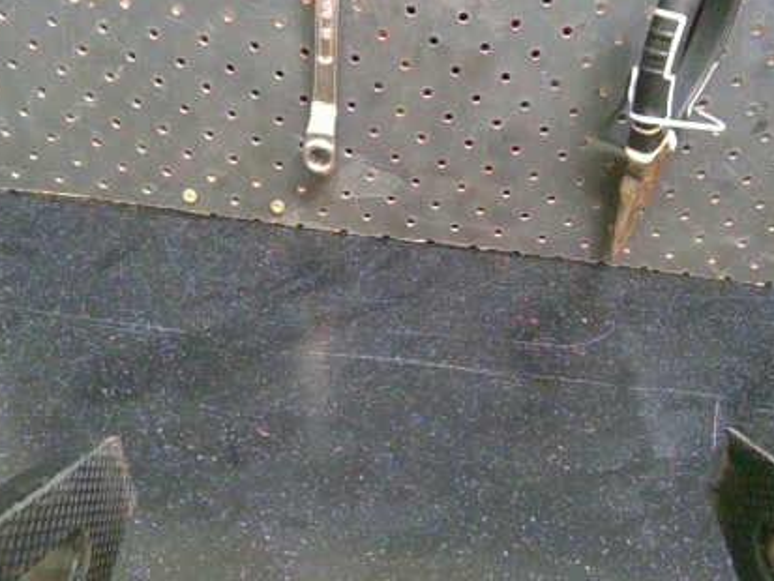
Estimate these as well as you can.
how much the gripper must go left-right, up-down and front-back for touching the pegboard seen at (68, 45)? (in centimetres) Positive means right and up and forward.
[-19.2, +2.7, +24.5]

How far forward of the tool tip is the silver wrench, along the tool axis? (in centimetres)
22.8

From the wrist camera, does the silver wrench show up left or right of the gripper?
left

